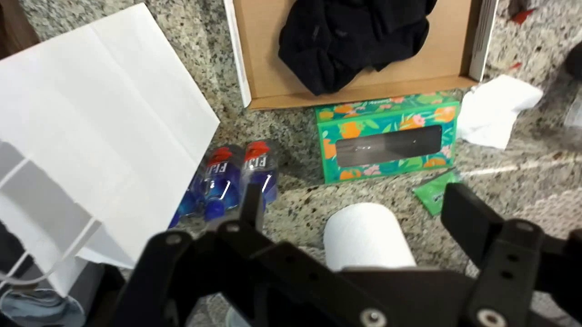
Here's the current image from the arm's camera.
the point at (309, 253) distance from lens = 0.655 m
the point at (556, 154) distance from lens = 0.570 m
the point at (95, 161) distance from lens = 0.349 m
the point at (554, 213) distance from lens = 0.611 m
